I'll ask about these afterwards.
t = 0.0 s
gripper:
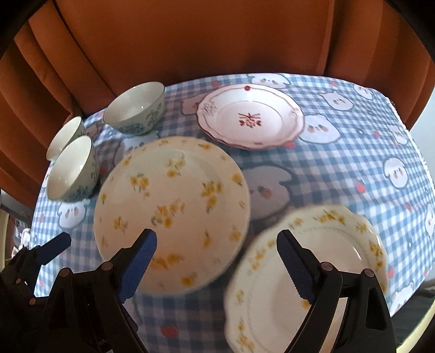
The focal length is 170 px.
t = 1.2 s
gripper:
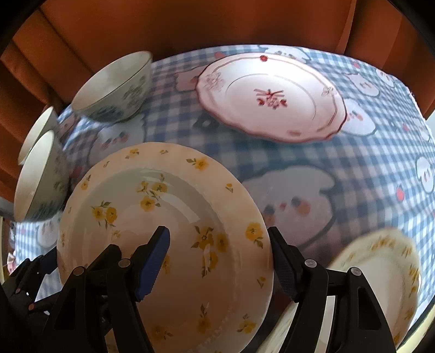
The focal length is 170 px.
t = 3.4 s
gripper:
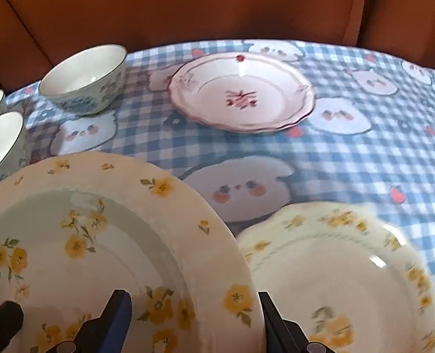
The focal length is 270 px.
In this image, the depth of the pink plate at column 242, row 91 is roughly 34.0cm.
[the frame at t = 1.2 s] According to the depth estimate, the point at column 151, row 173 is 12.9cm from the camera.
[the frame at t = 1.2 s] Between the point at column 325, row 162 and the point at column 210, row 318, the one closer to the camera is the point at column 210, row 318.
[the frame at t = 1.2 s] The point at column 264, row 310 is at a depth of 7.4cm.
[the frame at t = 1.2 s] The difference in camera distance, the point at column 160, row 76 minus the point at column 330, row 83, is 8.8cm.
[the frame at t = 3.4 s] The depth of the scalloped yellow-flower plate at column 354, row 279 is 18.8cm.
